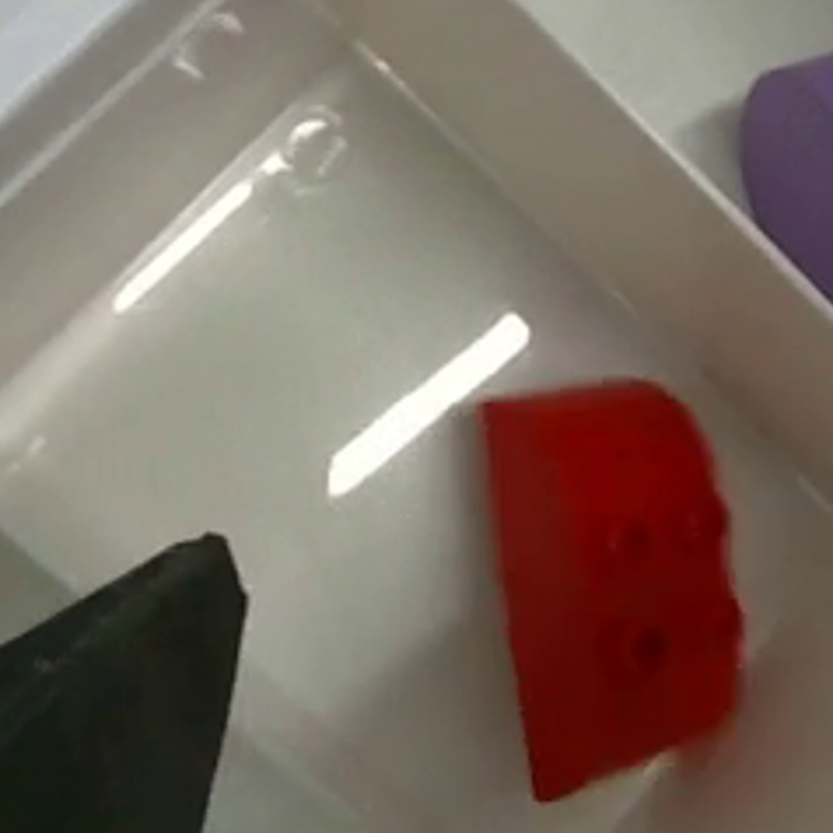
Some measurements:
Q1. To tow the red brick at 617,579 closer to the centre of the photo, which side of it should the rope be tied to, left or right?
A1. left

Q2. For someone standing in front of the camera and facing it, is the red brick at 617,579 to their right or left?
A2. left

